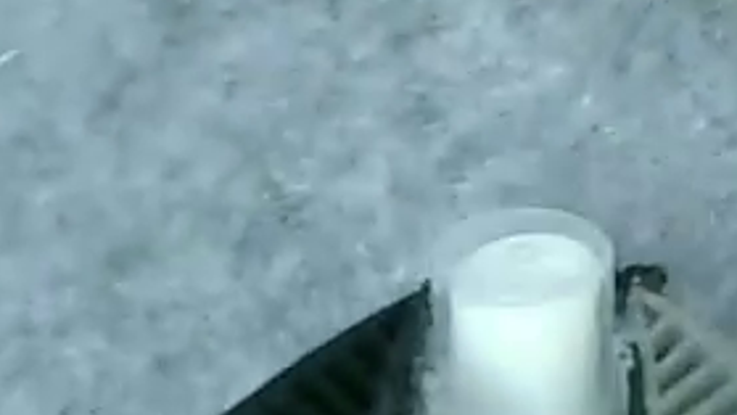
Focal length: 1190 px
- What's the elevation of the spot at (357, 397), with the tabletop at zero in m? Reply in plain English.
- It's 0.021 m up.
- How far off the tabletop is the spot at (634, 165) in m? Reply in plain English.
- Its height is 0.000 m.
